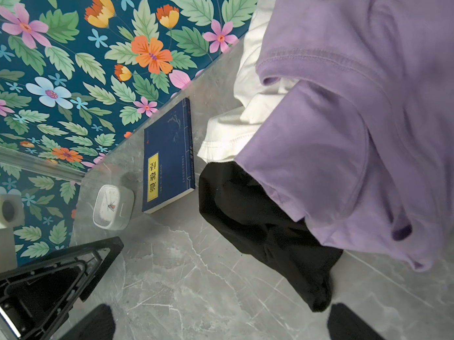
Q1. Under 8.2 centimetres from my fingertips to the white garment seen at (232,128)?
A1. Nope.

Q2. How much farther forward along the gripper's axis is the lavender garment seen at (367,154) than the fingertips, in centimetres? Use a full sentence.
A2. The axial distance from the jaws to the lavender garment seen at (367,154) is 9.8 centimetres.

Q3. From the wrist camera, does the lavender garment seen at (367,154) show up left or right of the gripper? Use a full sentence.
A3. The side of the gripper that the lavender garment seen at (367,154) is on is the right.

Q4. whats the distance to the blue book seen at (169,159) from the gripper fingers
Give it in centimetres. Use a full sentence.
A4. Measured from the fingertips, the blue book seen at (169,159) is 34.6 centimetres away.

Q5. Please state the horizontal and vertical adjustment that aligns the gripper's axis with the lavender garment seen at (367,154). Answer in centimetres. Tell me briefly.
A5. It's 11.4 centimetres right and 3.5 centimetres up.

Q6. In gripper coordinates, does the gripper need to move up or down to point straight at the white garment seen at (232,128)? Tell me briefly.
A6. Shift up.

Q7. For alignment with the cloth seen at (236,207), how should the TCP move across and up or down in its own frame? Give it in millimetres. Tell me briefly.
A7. Shift 20 millimetres right and 27 millimetres down.

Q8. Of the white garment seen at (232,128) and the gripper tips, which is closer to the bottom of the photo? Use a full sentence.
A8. The gripper tips are closer to the bottom edge than the white garment seen at (232,128).

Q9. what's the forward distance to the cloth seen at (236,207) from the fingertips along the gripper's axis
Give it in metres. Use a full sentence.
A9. The remaining forward travel before the fingers are even with the cloth seen at (236,207) is 0.128 metres.

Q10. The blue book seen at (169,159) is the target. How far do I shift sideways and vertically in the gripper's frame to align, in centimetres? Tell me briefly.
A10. Move 8.9 centimetres left and 5.1 centimetres down.

